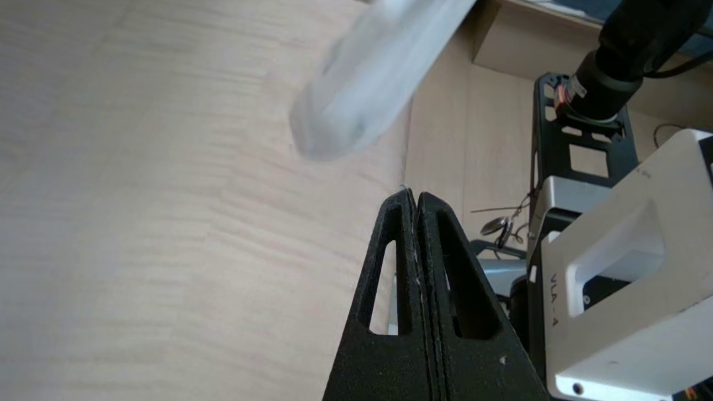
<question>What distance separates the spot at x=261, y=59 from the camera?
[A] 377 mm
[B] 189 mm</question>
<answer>A</answer>
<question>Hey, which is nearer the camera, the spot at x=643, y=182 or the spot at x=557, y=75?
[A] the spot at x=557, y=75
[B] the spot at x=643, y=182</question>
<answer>B</answer>
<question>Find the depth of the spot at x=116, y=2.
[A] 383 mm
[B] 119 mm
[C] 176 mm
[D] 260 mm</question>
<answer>A</answer>
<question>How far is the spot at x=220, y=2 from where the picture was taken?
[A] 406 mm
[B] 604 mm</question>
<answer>A</answer>
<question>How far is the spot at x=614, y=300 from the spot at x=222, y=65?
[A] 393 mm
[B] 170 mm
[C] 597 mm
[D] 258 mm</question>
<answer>A</answer>
